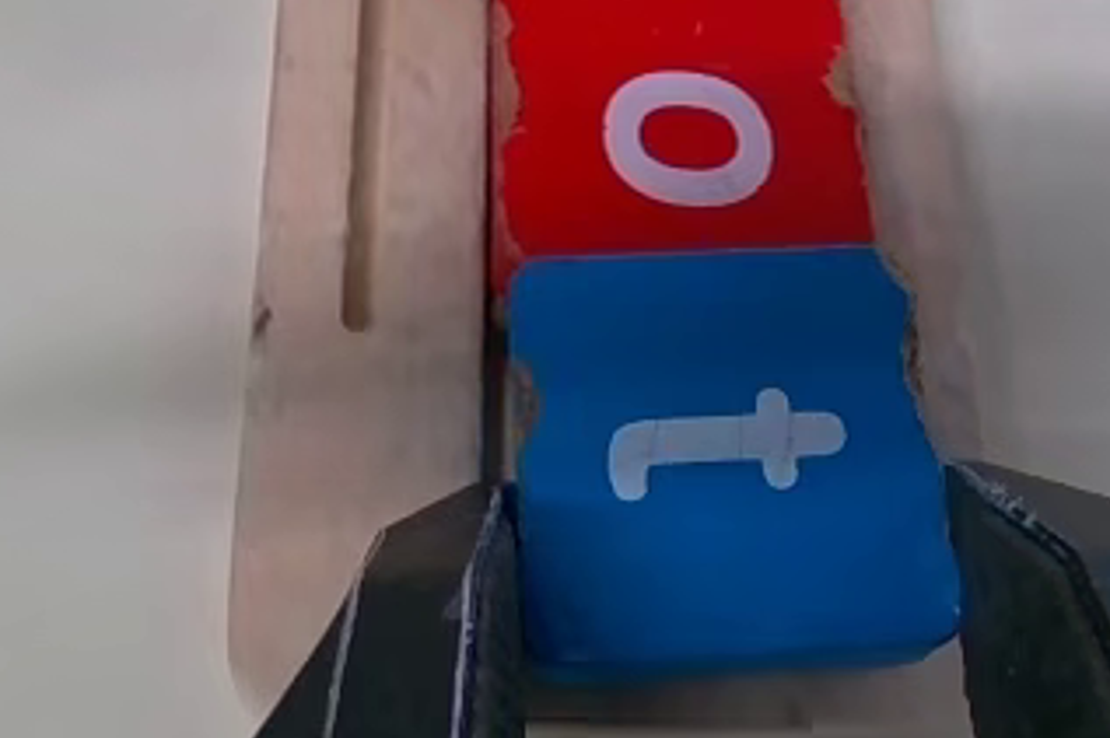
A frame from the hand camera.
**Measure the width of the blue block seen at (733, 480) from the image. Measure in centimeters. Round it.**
3 centimeters

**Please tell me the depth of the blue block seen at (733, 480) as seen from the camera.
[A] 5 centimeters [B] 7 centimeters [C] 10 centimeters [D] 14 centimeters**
[C] 10 centimeters

